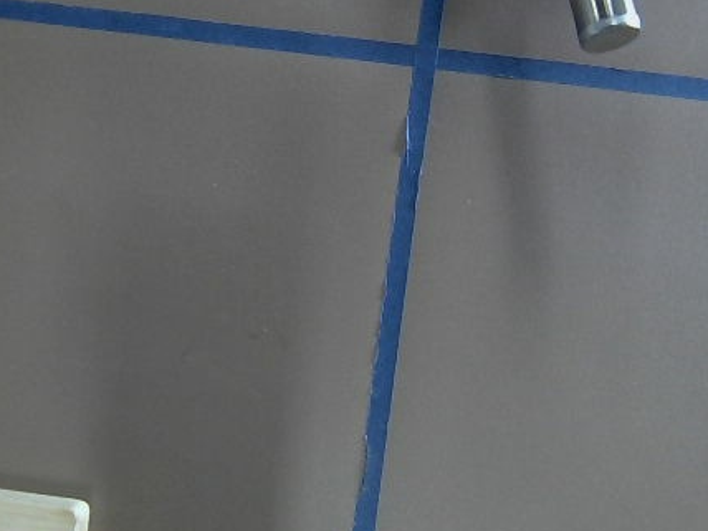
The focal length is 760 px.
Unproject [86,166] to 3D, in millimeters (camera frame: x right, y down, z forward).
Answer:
(-127, -47, 364)

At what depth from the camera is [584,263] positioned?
356 mm

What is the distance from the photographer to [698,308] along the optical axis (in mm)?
355

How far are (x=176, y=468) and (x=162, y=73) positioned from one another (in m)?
0.187

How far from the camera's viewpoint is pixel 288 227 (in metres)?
0.361

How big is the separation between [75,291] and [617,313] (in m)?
0.255

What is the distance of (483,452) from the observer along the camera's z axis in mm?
356

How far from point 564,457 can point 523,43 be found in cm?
19.4

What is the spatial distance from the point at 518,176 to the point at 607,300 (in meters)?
0.071

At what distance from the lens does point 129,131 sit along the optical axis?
1.193 ft

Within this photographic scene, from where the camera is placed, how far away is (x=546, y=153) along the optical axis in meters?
0.358

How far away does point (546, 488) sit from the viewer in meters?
0.355

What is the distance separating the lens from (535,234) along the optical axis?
357mm

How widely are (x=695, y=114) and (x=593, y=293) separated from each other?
9.6cm

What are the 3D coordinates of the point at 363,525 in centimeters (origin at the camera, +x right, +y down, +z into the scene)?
(0.4, 12.1, 35.7)

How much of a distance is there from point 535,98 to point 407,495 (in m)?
0.195

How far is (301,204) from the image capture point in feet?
1.183

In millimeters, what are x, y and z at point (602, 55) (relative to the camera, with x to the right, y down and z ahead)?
(117, -98, 357)
